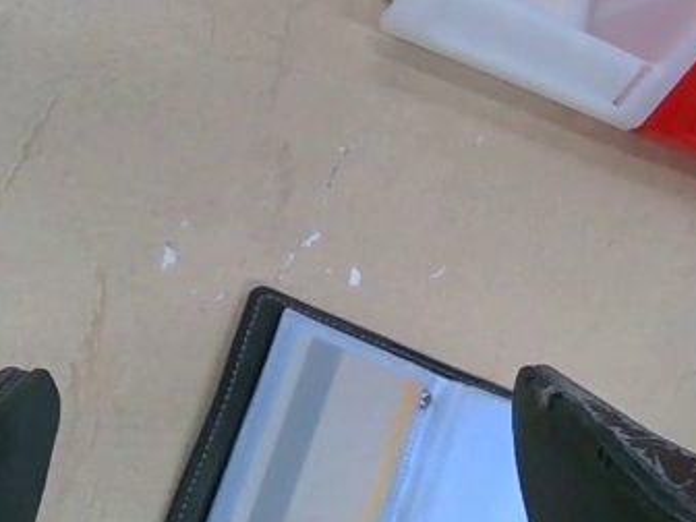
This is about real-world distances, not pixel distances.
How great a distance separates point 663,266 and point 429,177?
12.7 centimetres

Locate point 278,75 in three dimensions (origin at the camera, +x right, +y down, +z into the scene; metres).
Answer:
(-0.026, -0.068, 0.326)

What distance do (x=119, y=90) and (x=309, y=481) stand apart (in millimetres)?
150

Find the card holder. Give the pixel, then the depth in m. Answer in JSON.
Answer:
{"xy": [357, 489], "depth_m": 0.320}

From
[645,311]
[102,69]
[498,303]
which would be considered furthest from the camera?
[645,311]

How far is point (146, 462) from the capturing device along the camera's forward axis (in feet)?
0.967

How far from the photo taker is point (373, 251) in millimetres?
339

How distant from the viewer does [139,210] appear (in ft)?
0.981

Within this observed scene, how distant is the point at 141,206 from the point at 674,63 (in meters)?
0.208

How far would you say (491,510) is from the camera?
34.4 centimetres

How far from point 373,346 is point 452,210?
0.067 meters

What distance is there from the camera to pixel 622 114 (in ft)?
1.169

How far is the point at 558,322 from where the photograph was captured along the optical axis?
14.82 inches

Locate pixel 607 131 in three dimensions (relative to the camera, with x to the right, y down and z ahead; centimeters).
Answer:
(11.5, -5.8, 39.6)

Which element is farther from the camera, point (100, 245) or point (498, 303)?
point (498, 303)

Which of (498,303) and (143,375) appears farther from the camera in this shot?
(498,303)

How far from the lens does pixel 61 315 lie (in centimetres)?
28.6

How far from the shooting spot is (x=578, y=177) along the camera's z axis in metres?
0.387
